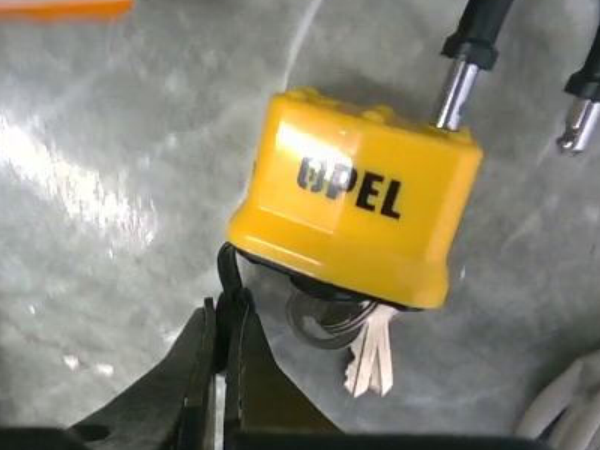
Operator: Quick one: depth of pixel (518,306)?
Robot: 15.4 cm
Operator: How far off is the yellow padlock near (357,201) from whoever took this picture?
Robot: 11.5 cm
Operator: How much distance separates the camera from the key near (368,356)?
Robot: 15.7 cm
Operator: I need to know which is nearer the camera, pixel (429,348) or pixel (137,429).
Robot: Pixel (137,429)
